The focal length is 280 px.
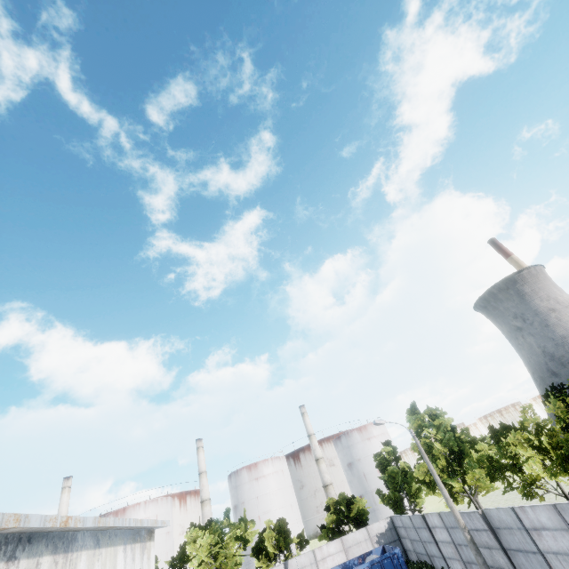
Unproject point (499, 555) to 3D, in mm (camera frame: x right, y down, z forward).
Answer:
(12535, 15805, 16609)

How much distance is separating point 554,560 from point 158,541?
62.7 m

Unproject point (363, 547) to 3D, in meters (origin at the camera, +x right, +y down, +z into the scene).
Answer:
(7.98, 26.64, 28.84)

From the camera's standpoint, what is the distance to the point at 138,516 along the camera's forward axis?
52.6m

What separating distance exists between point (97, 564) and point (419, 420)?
25554 mm

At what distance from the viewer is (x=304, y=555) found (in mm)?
28312

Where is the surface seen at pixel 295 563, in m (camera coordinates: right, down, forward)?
(1.09, 27.35, 27.92)

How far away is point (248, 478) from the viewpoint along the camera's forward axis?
56.9 metres

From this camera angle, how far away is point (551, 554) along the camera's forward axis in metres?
13.5

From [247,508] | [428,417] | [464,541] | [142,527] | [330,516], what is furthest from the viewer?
[247,508]

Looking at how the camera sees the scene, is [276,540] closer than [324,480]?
Yes

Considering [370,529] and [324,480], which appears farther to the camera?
[324,480]

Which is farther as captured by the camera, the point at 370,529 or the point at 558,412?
the point at 370,529

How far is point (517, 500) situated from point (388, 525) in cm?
1938

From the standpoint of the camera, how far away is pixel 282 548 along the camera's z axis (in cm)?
2919

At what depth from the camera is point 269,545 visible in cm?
2888

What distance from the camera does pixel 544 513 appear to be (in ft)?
44.2

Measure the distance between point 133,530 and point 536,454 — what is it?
21.5 m

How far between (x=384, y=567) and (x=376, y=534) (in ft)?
24.8

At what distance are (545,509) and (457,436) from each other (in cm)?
1536

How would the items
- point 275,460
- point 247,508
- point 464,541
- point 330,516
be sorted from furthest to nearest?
point 275,460, point 247,508, point 330,516, point 464,541

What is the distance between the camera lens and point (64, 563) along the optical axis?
5.84 metres

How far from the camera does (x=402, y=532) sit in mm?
28641
